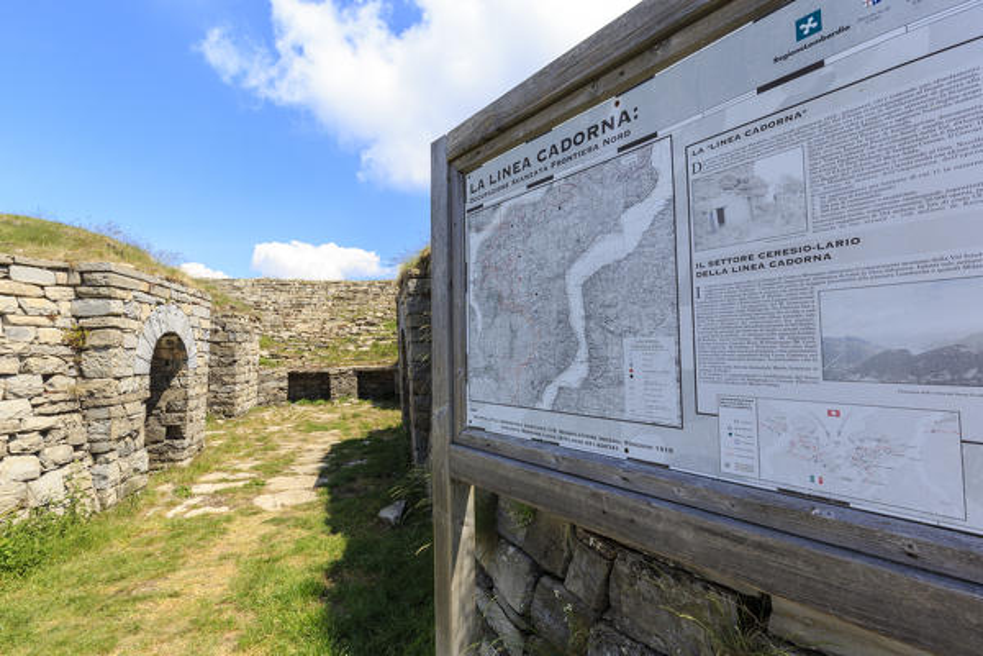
Please determine how far apart the stone block near (588, 576) and the small map diagram near (865, 453) are. Use metres. Reply in plain English.
=> The segment joining the stone block near (588, 576) and the small map diagram near (865, 453) has a length of 0.74 metres.
Can you tell if the stone block near (588, 576) is more than 2 metres away from the camera? (yes/no)
=> No
Work out how far the small map diagram is from the camera's viewpoint. Use metres. Reply in plain English.
=> The distance from the camera to the small map diagram comes out to 0.84 metres.
Between the spot at pixel (525, 202) and the spot at pixel (618, 300), what's closest to the camera? Reply in plain English.
=> Between the spot at pixel (618, 300) and the spot at pixel (525, 202), the nearer to the camera turns out to be the spot at pixel (618, 300).
Taking depth into account, what's the distance between the spot at pixel (554, 315) and the spot at pixel (615, 74), in metres? Reply in plain English.
=> The 3D distance between the spot at pixel (554, 315) and the spot at pixel (615, 74) comes to 0.54 metres.
Say the depth of the spot at pixel (554, 315). Use metres. Reply in plain English.
=> In this image, the depth of the spot at pixel (554, 315) is roughly 1.30 metres.
